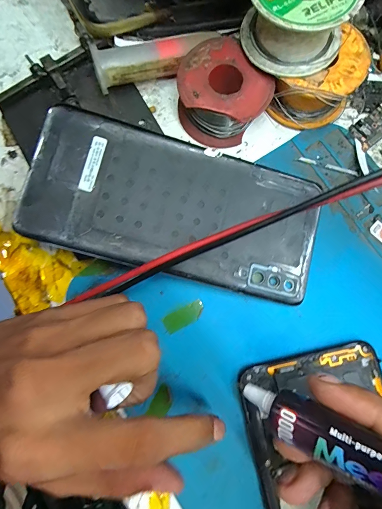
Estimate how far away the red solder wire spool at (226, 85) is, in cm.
17.9
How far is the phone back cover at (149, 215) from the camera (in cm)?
16.7
